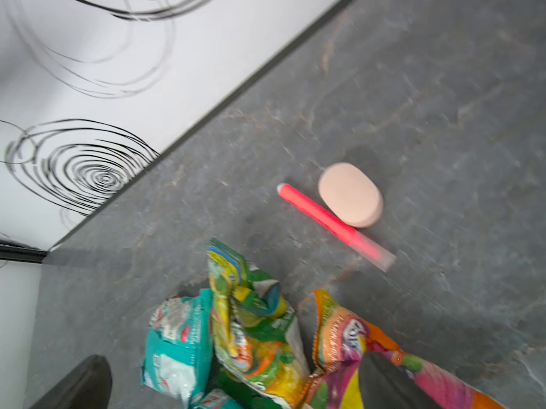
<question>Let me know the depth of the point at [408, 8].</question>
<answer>The depth of the point at [408, 8] is 0.302 meters.</answer>
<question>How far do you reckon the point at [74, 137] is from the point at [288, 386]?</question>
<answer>The estimated distance from the point at [288, 386] to the point at [74, 137] is 0.508 meters.</answer>
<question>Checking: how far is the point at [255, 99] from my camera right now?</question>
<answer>Judging by eye, the point at [255, 99] is 0.389 meters from the camera.</answer>
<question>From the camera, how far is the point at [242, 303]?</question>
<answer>In camera coordinates, the point at [242, 303] has a depth of 0.241 meters.</answer>
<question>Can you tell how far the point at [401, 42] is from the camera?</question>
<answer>The image puts the point at [401, 42] at a depth of 0.297 meters.</answer>
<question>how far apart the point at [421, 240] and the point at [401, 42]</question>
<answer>Taking depth into account, the point at [421, 240] and the point at [401, 42] are 0.184 meters apart.</answer>
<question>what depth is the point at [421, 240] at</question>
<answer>The camera is separated from the point at [421, 240] by 0.245 meters.</answer>
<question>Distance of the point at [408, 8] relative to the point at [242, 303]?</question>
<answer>A straight line from the point at [242, 303] to the point at [408, 8] would be 0.314 meters long.</answer>
